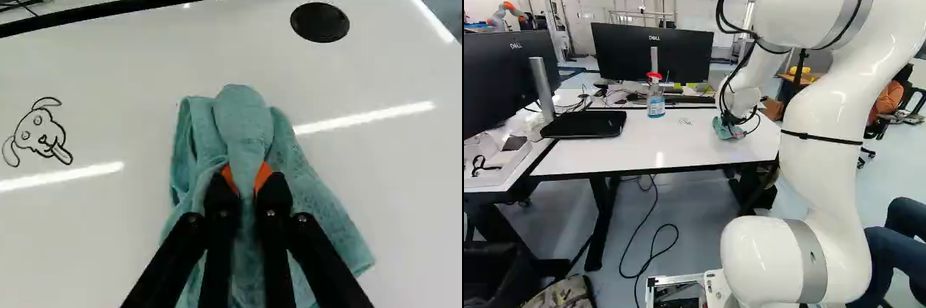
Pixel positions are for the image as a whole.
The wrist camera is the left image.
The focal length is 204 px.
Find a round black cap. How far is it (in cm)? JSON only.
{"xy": [319, 22], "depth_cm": 31.4}
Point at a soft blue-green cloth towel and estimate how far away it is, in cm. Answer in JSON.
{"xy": [243, 118], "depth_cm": 16.6}
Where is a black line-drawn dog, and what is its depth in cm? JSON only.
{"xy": [41, 134], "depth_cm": 24.1}
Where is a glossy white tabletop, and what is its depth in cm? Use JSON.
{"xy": [93, 251], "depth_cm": 18.8}
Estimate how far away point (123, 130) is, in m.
0.24
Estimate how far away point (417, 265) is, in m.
0.18
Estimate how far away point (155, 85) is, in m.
0.27
